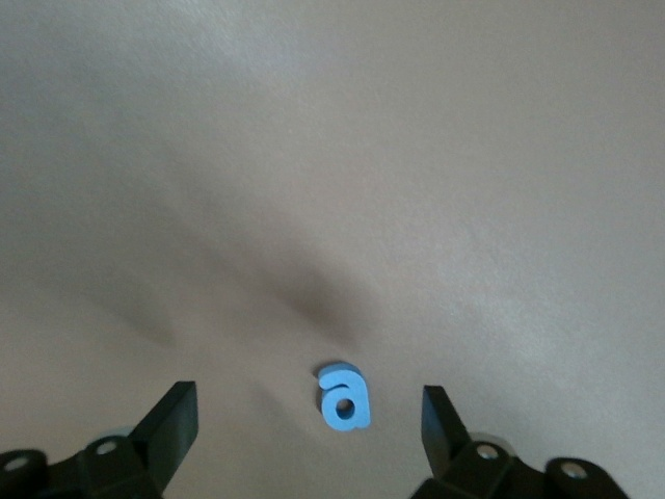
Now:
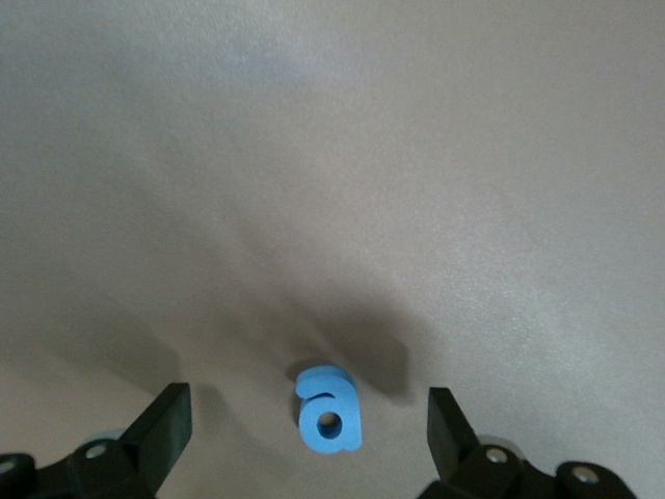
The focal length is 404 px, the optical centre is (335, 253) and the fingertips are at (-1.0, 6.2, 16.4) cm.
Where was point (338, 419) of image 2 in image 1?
[352, 404]
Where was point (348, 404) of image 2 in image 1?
[359, 393]
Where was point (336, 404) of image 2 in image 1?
[350, 393]
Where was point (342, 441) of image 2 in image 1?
[355, 421]
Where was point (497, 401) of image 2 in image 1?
[474, 386]
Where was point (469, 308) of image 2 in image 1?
[448, 314]
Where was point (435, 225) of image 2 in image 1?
[414, 244]
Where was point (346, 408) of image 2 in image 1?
[358, 395]
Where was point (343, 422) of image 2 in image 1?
[355, 406]
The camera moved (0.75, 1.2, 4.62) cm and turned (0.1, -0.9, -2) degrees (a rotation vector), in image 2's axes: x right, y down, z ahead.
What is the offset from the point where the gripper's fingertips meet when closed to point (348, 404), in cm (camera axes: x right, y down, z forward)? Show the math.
Same point in image 1: (359, 393)
Lens distortion: small
With the camera's turn undone = (359, 393) rotated by (-0.1, 0.9, 2) degrees = (360, 395)
Shift in x = 360 − 348 = 12 px
Pixels from centre = 360 − 335 = 25 px
Depth = (focal length × move right − pixels from centre × move ahead) / shift = (404 × 0.75 − 25 × 4.62) / 12 = (303 − 115.5) / 12 = 187.5 / 12 = 15.6 cm
Right of the camera = (x − centre x) × depth / focal length = (348 − 335) × 15.6 / 404 = 0.5 cm
Down from the camera = (y − centre y) × depth / focal length = (404 − 253) × 15.6 / 404 = 5.8 cm
From the fingertips = (right, down, depth) − fingertips = (0.5, 5.8, 15.6) − (-1.0, 6.2, 16.4) = (1.5, -0.4, -0.8) cm
Is that point where the fingertips would close? yes
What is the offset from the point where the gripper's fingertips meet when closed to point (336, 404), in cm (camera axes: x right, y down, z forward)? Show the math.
Same point in image 1: (350, 393)
Lens distortion: small, but the shift is too small to rely on once the turn is undone
Estimated depth ≈ 15.2 cm
Right of the camera = (x − centre x) × depth / focal length = (336 − 335) × 15.2 / 404 = 0.0 cm
Down from the camera = (y − centre y) × depth / focal length = (404 − 253) × 15.2 / 404 = 5.7 cm
From the fingertips = (right, down, depth) − fingertips = (0.0, 5.7, 15.2) − (-1.0, 6.2, 16.4) = (1.0, -0.5, -1.2) cm
Is that point where the fingertips would close? yes
